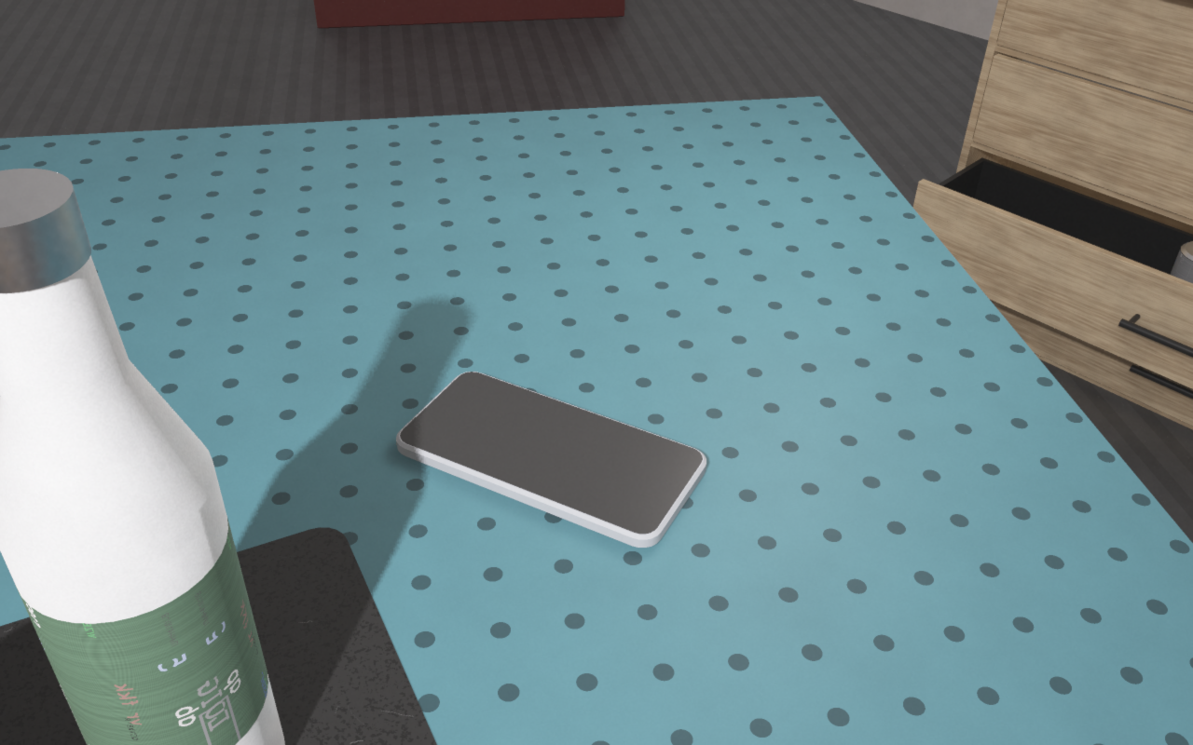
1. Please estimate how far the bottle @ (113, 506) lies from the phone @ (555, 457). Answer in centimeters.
26
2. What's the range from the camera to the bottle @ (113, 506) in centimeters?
29
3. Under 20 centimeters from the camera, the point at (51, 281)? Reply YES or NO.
NO
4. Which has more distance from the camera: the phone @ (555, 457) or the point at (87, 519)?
phone @ (555, 457)
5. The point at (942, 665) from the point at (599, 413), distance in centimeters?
21
